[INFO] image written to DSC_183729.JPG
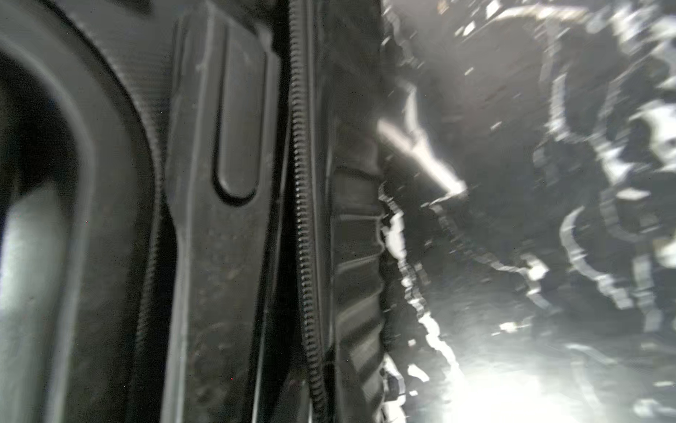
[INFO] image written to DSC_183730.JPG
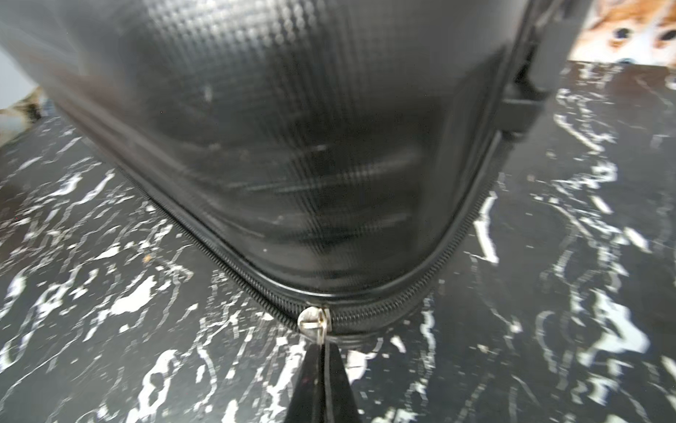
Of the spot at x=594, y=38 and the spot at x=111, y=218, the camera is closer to the spot at x=111, y=218.
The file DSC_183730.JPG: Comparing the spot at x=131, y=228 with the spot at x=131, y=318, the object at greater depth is the spot at x=131, y=228.
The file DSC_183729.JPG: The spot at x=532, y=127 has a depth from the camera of one hundred twenty-five millimetres.
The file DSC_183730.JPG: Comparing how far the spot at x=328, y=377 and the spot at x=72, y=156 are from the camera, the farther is the spot at x=72, y=156.
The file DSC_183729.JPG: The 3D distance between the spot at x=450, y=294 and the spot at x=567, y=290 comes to forty-nine millimetres.
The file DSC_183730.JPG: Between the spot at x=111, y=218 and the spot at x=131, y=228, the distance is thirty-nine millimetres.
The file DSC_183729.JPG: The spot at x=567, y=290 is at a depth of one hundred fifteen millimetres.
